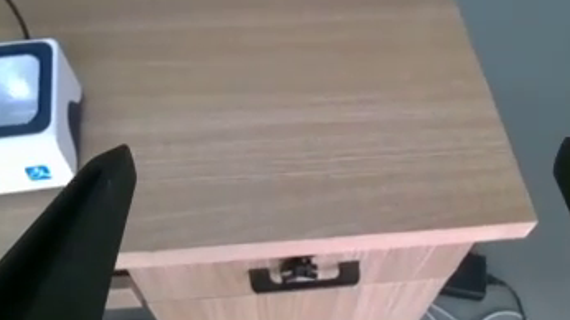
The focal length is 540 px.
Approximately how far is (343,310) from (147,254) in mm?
290

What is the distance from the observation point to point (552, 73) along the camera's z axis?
157.1cm

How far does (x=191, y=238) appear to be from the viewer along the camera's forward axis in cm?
44.4

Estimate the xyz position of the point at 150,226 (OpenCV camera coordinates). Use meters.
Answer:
(-0.109, 0.055, 0.448)

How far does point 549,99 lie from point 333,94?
1.202 m

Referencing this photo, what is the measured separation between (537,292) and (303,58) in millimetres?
920

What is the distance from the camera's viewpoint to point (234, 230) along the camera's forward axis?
44.9 centimetres

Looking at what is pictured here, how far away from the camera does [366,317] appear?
2.185ft

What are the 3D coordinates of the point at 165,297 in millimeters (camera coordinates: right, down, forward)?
(-125, 144, 569)

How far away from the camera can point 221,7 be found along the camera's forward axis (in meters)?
0.600

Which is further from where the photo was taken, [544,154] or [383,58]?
[544,154]

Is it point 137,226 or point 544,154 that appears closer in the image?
point 137,226

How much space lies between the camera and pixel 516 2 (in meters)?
1.752

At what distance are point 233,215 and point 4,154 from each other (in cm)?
18.5

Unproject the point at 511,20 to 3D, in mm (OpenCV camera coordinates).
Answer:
(707, -433, 1698)

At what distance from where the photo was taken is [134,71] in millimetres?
541

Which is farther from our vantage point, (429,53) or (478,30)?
(478,30)

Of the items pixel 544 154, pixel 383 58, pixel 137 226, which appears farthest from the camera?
pixel 544 154

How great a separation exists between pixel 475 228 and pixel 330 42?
24.3 cm

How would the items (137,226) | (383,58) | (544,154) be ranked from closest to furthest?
(137,226)
(383,58)
(544,154)

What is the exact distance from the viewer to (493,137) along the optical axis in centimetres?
51.1

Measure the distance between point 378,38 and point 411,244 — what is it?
0.231 metres

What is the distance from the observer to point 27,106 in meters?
0.443
